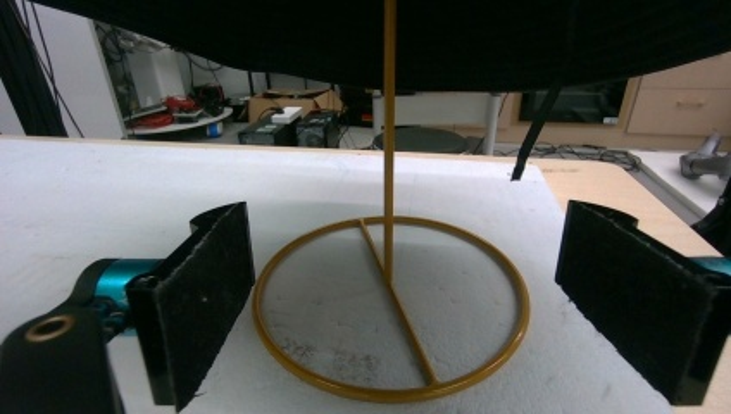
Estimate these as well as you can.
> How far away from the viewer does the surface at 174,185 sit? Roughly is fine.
about 0.38 meters
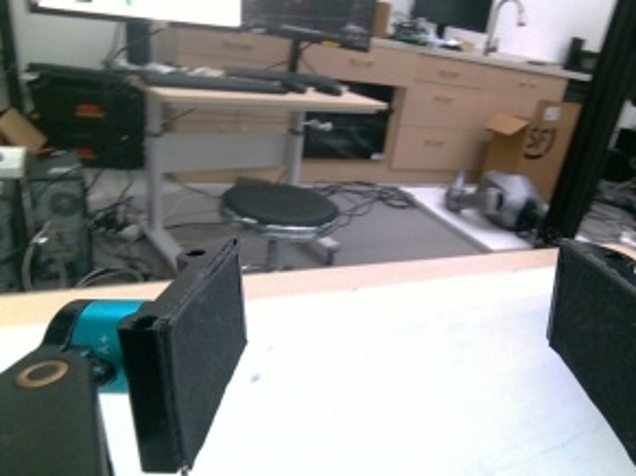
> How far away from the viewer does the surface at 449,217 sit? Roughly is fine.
about 2.55 meters
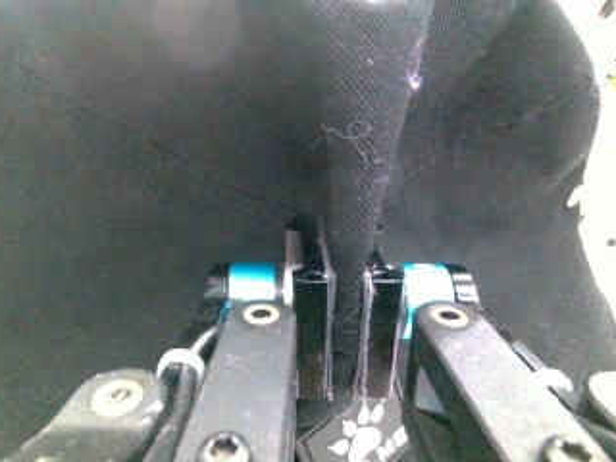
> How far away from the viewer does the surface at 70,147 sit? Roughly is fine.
about 0.15 meters
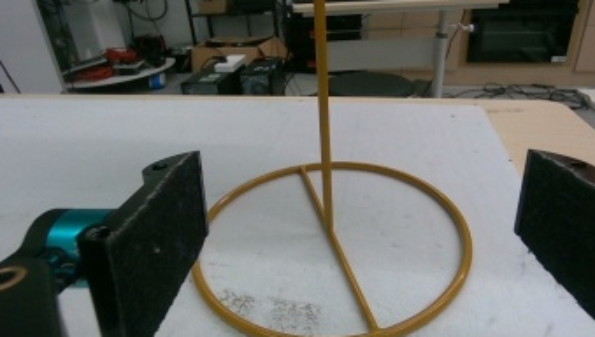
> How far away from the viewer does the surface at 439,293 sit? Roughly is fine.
about 0.18 meters
